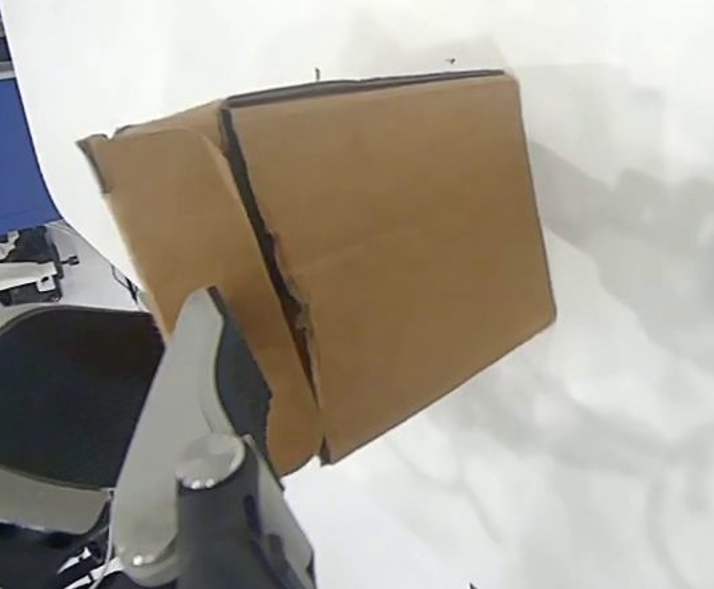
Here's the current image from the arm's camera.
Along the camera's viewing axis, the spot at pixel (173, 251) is 13.2 cm out.
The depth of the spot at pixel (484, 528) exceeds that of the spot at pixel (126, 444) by 8.4 cm.
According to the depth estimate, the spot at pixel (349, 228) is 14.2 cm from the camera.
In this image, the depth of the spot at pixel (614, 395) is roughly 17.7 cm.
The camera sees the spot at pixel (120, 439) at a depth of 17.4 cm.
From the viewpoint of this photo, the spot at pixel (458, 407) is 24.3 cm away.
